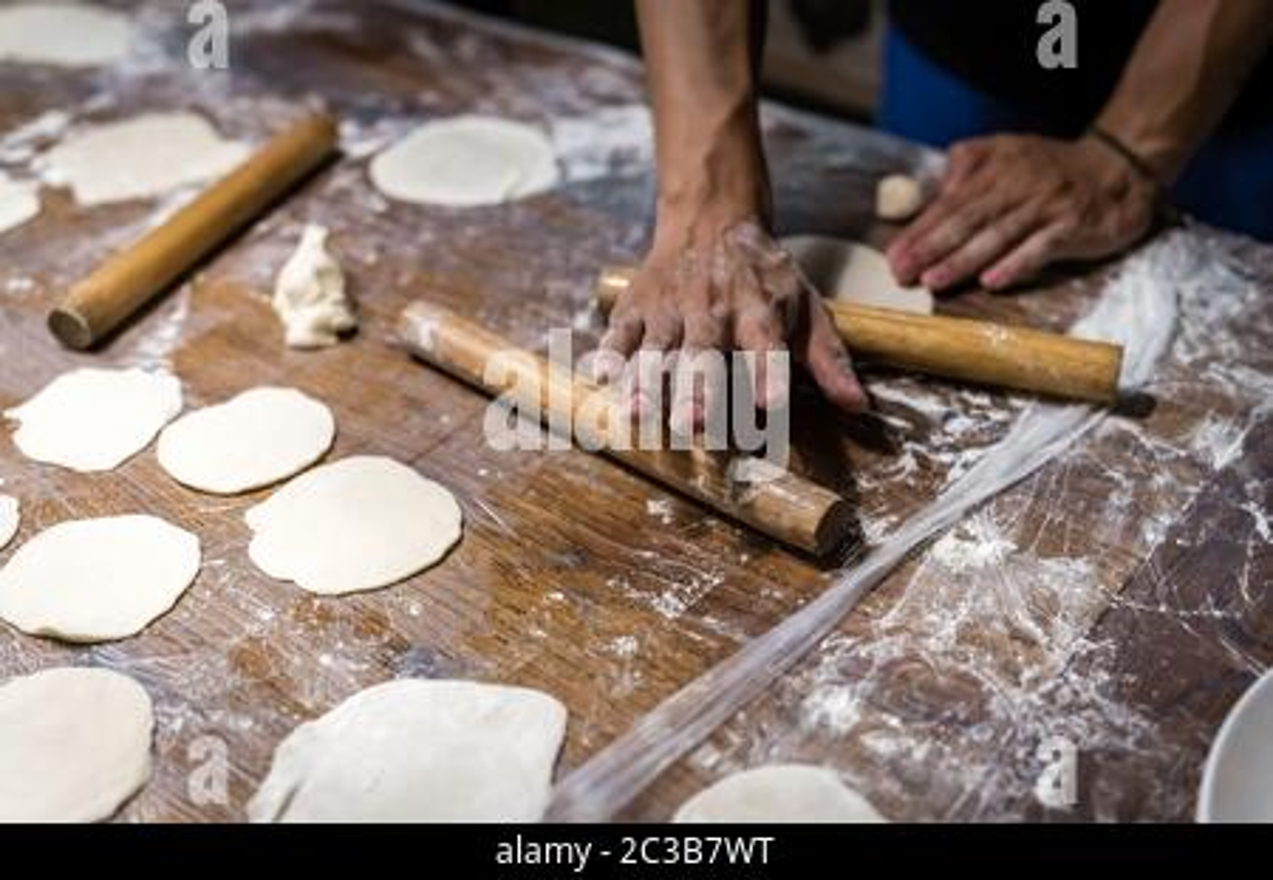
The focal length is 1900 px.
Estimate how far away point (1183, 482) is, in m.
0.917
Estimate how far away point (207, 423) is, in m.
0.980
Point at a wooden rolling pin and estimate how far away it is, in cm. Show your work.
Location: (960, 349)
Edges: (598, 281), (1118, 377)
Apparent span = √((1118 − 598)² + (377 − 281)²) = 529 px
Physical span ≈ 26.6 cm
Depth = focal length × physical span ÷ apparent span = 1900 × 26.6 ÷ 529 = 95.5 cm
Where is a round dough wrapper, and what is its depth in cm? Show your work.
Location: (420, 759)
Edges: (267, 779), (561, 739)
Apparent span = √((561 − 267)² + (779 − 739)²) = 297 px
Physical span ≈ 12.7 cm
Depth = focal length × physical span ÷ apparent span = 1900 × 12.7 ÷ 297 = 81.2 cm
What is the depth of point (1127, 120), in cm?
106.8
